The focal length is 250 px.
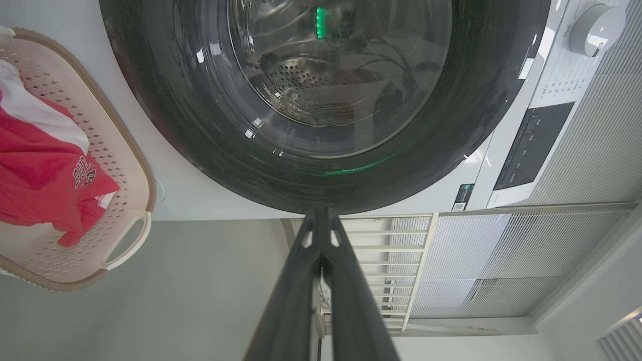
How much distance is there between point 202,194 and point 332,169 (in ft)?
0.85

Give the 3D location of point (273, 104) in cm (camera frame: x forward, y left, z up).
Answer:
(41.4, 8.2, 14.8)

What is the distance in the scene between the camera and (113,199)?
44.5cm

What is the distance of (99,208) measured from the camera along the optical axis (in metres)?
0.42

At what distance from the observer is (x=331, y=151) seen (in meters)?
0.44

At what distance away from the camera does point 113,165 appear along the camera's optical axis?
1.368 ft

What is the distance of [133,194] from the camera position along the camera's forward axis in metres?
0.45

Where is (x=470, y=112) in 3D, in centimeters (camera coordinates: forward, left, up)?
(32.9, -20.5, 10.9)

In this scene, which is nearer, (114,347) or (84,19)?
(84,19)

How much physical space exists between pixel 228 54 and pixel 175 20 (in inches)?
2.90

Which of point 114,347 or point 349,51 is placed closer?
point 349,51

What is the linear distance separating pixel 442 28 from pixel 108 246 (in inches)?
23.88

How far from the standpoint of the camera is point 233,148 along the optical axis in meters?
0.41

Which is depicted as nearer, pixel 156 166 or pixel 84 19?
pixel 84 19

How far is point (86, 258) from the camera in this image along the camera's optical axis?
14.28 inches

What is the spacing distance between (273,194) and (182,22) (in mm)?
278

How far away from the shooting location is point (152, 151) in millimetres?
429

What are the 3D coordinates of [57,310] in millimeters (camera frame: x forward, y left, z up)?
(401, 470, -213)

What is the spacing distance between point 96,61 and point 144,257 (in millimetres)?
461

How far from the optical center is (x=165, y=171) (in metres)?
0.45

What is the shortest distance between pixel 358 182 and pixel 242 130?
217mm
